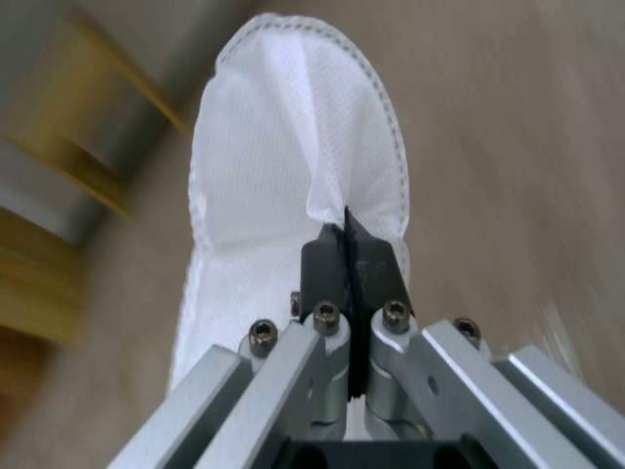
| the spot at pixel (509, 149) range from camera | 50.9cm |
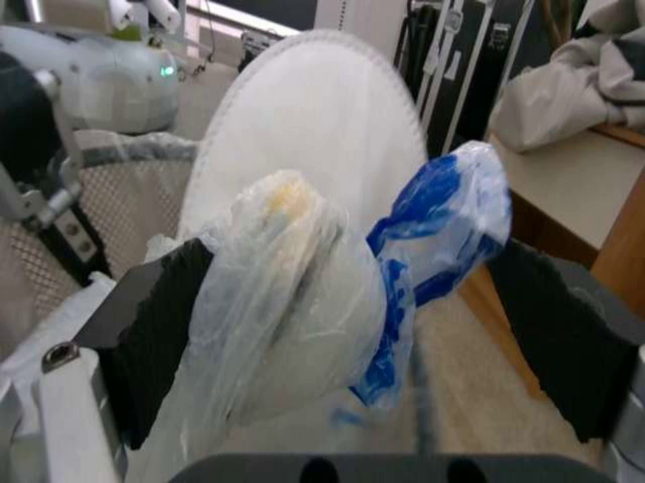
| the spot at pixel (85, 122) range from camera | 111.0cm |
